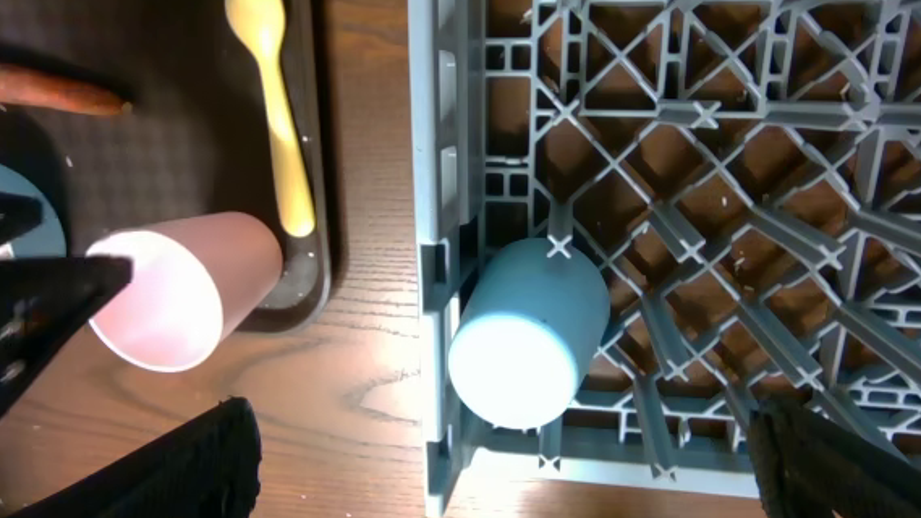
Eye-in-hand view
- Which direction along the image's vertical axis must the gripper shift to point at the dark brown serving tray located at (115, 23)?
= up
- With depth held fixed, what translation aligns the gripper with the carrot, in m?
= left 0.284, then up 0.030
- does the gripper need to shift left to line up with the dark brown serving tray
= Yes
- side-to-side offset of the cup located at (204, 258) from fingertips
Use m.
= left 0.142
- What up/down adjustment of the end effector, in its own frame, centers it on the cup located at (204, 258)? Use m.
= down 0.039
